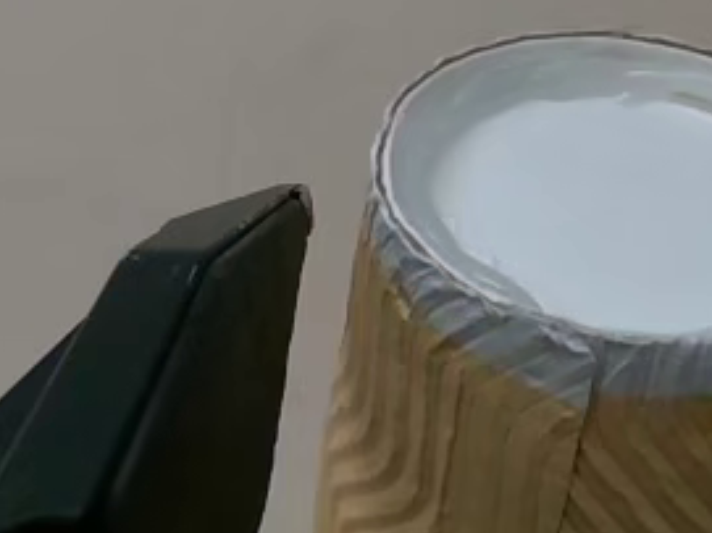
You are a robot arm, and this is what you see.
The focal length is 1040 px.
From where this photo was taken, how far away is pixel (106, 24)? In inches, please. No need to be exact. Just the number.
11
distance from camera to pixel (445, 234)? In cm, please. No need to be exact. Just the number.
9
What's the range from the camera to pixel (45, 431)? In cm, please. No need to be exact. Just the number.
7
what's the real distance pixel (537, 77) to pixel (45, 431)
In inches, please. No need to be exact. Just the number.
3
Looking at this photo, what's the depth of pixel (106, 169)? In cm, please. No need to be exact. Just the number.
23
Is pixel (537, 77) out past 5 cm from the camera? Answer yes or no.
Yes.
